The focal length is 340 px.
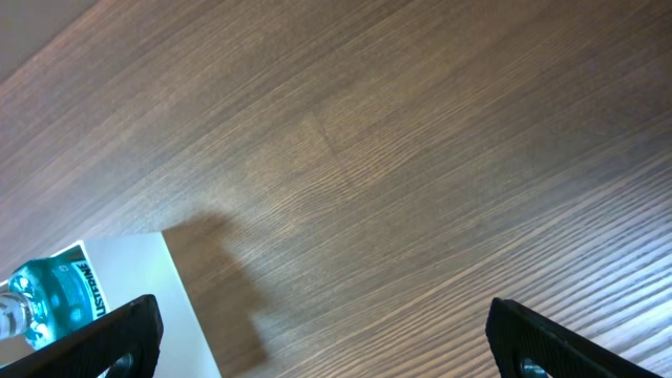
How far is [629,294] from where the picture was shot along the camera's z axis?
0.304 metres

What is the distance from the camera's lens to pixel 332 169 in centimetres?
36.1

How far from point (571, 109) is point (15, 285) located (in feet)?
1.641

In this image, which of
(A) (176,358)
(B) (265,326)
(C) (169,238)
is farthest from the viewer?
(C) (169,238)

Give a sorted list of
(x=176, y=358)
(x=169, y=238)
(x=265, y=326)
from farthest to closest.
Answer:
(x=169, y=238) > (x=265, y=326) > (x=176, y=358)

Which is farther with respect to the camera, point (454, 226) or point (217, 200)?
point (217, 200)

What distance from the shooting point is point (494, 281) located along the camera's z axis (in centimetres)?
32.6

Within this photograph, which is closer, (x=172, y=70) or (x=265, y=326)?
(x=265, y=326)

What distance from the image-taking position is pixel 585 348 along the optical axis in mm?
66

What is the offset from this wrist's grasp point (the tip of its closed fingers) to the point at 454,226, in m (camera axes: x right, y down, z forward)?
(0.120, 0.003, 0.240)

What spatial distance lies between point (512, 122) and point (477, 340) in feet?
0.703

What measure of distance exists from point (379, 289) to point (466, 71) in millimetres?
236

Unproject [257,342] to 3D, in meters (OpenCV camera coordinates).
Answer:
(-0.081, 0.168, 0.367)

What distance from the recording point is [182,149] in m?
0.396

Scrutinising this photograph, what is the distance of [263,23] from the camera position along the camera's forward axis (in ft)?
1.264

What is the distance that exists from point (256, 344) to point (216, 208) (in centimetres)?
15.5

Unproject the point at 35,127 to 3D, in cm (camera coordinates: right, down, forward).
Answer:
(-38.7, -7.8, 43.9)

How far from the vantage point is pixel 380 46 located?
358 mm

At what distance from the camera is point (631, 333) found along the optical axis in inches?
11.91

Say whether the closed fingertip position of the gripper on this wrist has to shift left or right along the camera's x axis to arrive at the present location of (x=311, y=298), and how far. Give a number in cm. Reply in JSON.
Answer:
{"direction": "left", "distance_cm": 2.3}

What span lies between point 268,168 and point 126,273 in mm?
169

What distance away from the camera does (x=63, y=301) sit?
0.880 feet

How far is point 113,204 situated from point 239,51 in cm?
23.8

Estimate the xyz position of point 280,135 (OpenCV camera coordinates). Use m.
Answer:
(-0.057, -0.057, 0.374)

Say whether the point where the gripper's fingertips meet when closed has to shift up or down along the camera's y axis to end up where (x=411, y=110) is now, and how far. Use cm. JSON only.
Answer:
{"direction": "up", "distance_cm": 11.4}

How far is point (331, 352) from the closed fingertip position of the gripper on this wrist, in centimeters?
29.0
